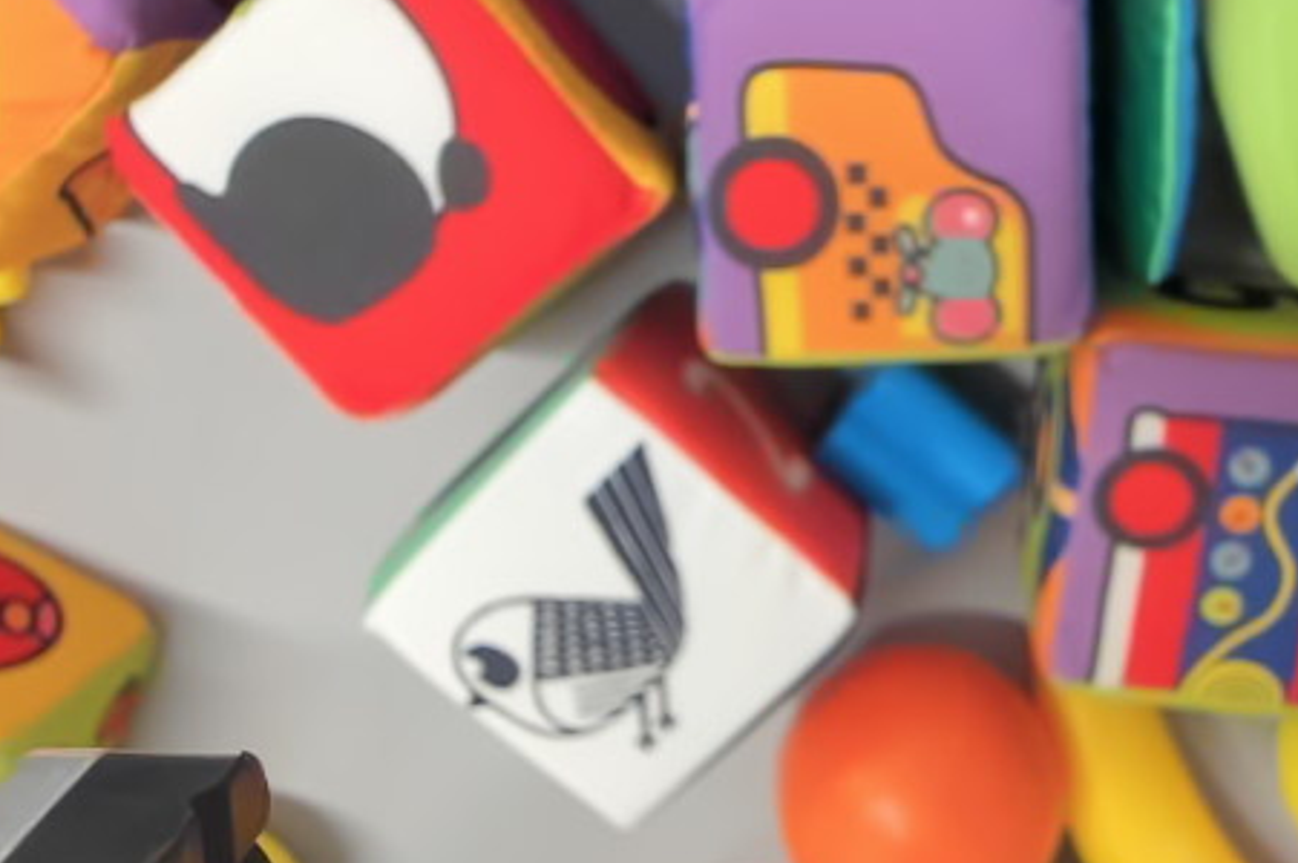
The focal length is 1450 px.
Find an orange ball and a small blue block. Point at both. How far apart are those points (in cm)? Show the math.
Orange ball: pixel (922, 789), depth ≈ 34.0 cm
Small blue block: pixel (919, 453), depth ≈ 34.7 cm
Gap across the image ≈ 7.8 cm
Depth gap = 34.7 - 34.0 = 0.7 cm
Distance = √(gap across the image² + depth gap²) = √(7.8² + 0.7²) = 7.8 cm
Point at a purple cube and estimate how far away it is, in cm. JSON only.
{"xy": [1244, 524], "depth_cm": 30.0}
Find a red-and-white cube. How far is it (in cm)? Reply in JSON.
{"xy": [387, 142], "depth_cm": 27.9}
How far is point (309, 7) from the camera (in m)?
0.273
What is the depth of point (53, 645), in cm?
36.6
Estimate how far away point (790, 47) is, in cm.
27.2
